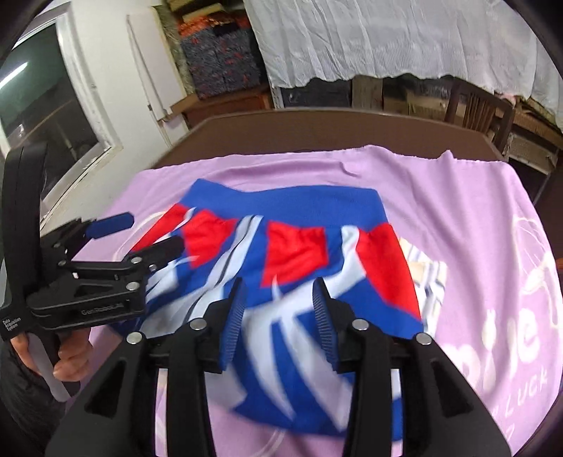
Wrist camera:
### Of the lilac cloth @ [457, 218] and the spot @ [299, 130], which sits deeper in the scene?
the spot @ [299, 130]

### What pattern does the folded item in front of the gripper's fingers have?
It has bold blue, red and white shapes and stripes.

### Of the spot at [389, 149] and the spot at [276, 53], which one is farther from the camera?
the spot at [276, 53]

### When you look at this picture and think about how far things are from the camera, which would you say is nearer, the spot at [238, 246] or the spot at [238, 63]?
the spot at [238, 246]

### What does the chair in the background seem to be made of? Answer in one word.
Wood

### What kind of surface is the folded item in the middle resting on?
It is resting on a surface covered with a light purple cloth.

